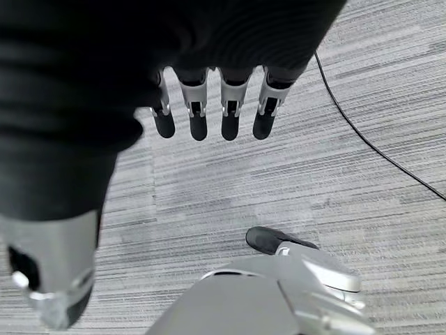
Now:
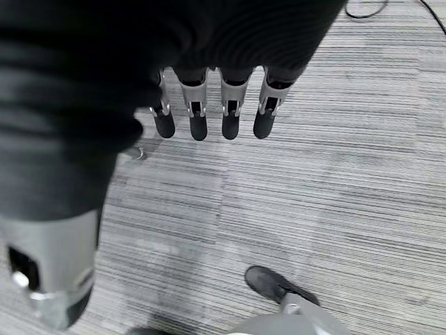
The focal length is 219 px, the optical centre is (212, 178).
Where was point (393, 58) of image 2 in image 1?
hidden
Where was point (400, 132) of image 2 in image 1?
hidden
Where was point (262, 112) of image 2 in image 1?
on the gripper
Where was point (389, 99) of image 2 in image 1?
hidden
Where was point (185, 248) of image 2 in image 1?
[135, 233]
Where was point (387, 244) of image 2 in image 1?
[283, 169]
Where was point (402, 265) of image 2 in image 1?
[299, 181]
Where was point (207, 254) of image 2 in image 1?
[153, 231]
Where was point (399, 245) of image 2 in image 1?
[293, 166]
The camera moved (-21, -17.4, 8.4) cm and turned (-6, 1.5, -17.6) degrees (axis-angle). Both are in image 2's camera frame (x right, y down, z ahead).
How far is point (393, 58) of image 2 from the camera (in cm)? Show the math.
In image 1: hidden, so can't triangulate
Estimated depth ~ 55.7 cm
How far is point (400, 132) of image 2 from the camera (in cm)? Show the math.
In image 1: hidden, so can't triangulate
Estimated depth ~ 52.4 cm
